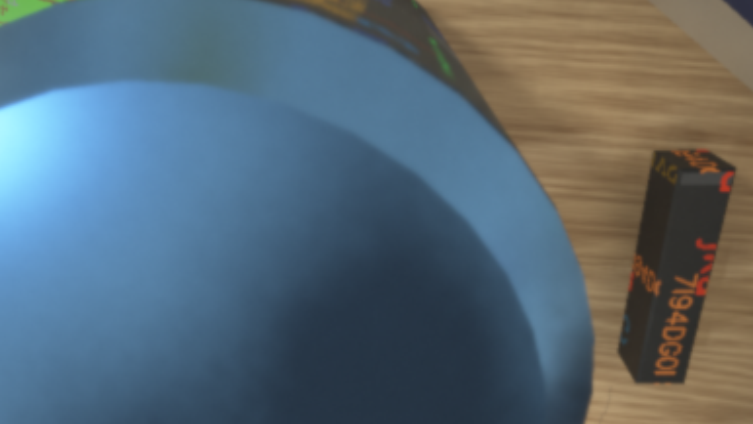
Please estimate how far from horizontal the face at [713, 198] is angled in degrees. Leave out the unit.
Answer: 0
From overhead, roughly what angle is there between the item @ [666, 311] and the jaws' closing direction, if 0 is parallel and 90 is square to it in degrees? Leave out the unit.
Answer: 87
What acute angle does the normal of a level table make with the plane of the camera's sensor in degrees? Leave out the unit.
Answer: 69
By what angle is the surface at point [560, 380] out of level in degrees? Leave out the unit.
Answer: 45
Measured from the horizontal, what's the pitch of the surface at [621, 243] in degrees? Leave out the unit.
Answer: 0
